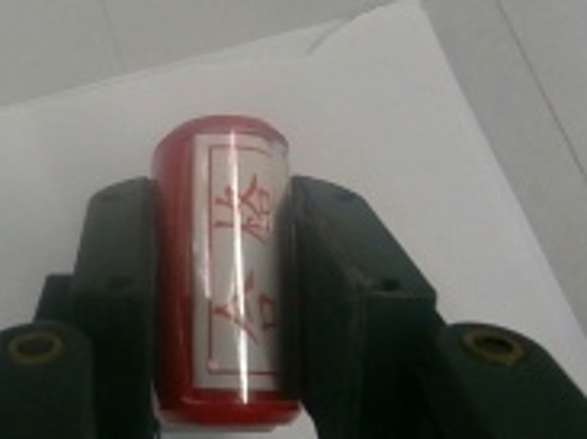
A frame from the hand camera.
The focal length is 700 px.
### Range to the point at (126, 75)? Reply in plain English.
In this image, the depth of the point at (126, 75) is roughly 15.2 cm.

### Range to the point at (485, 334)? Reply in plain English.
In this image, the depth of the point at (485, 334) is roughly 7.8 cm.

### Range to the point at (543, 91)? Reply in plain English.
In this image, the depth of the point at (543, 91) is roughly 17.4 cm.

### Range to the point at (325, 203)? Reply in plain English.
In this image, the depth of the point at (325, 203) is roughly 9.7 cm.

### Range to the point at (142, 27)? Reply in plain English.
In this image, the depth of the point at (142, 27) is roughly 15.6 cm.

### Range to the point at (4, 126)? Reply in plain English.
In this image, the depth of the point at (4, 126) is roughly 13.9 cm.

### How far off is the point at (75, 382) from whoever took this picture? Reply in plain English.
The camera sees the point at (75, 382) at a depth of 6.3 cm.

